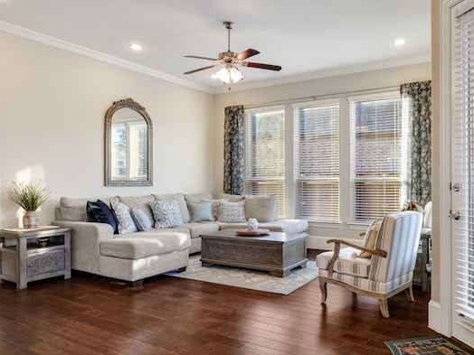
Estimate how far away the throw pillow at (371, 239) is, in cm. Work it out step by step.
Edge pixels: (379, 220), (365, 258)
True size ≈ 37.5 cm
Size in the image = √((379 − 365)² + (258 − 220)²) = 40 px
Focal length ≈ 360 px
Distance from the camera = focal length × true size / size in the image = 360 × 37.5 / 40 = 337.5 cm
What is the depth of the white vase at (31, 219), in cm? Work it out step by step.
Edge pixels: (30, 211), (30, 228)
True size ≈ 20.5 cm
Size in the image = 228 − 211 = 17 px
Distance from the camera = focal length × true size / size in the image = 360 × 20.5 / 17 = 434.1 cm
